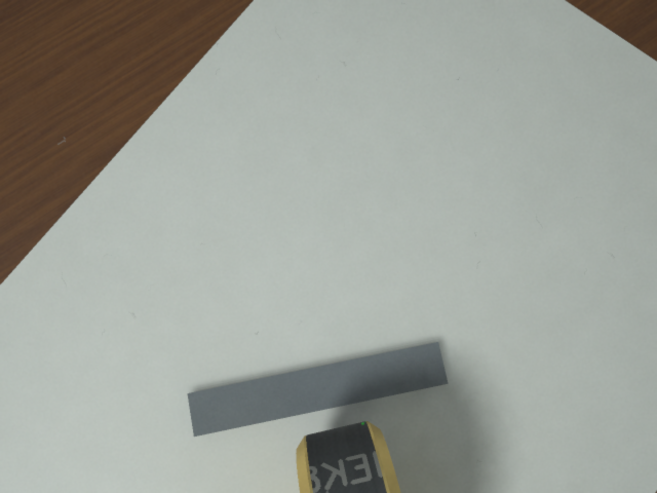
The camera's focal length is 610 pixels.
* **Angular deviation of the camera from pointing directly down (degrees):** 11
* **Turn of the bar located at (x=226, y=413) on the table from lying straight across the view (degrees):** 11
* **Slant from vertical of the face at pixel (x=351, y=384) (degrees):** 90
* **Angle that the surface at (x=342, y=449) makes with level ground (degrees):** 61
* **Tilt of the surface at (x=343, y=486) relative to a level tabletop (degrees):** 39
